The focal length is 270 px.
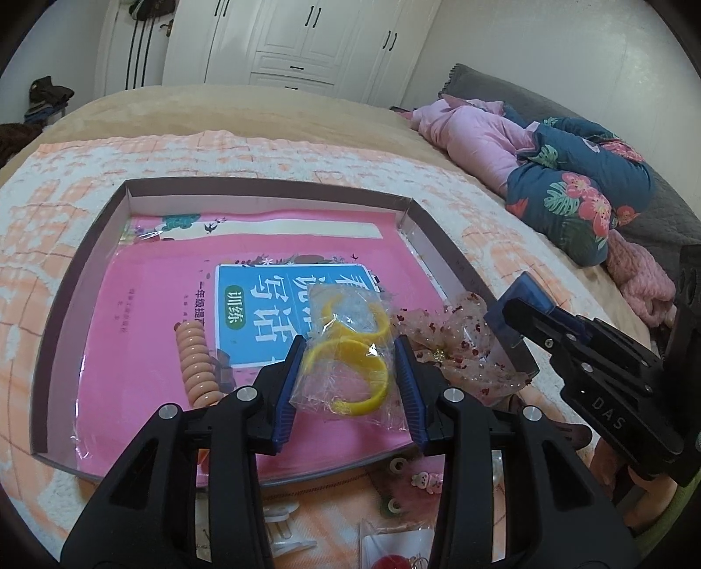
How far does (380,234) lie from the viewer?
28.5 centimetres

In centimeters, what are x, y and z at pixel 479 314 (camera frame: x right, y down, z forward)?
(9.2, 2.5, 17.4)

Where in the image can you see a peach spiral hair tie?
(197, 368)

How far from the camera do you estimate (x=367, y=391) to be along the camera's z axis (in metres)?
0.096

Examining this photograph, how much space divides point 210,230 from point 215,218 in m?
0.019

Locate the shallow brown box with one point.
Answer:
(66,280)

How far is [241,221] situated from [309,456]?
200 millimetres

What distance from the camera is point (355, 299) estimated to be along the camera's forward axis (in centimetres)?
14.1

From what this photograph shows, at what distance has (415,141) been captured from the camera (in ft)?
2.945

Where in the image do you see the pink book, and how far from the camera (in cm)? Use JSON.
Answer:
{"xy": [145, 298], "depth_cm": 14.3}

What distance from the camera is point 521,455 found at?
49 mm

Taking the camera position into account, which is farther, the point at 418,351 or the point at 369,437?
the point at 418,351

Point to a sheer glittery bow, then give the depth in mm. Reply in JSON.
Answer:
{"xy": [460, 346], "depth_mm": 165}

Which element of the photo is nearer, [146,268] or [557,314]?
[557,314]

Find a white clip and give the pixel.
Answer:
(285, 534)

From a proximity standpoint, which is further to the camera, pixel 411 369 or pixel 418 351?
pixel 418 351

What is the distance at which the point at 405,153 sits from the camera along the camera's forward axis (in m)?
0.643

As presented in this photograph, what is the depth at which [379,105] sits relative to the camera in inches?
93.82

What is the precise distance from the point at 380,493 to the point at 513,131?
0.951 meters

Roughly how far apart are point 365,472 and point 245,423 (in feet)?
0.298

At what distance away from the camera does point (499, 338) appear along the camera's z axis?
16.0 centimetres

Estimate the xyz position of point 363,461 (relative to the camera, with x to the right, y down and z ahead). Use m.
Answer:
(0.005, 0.072, 0.090)
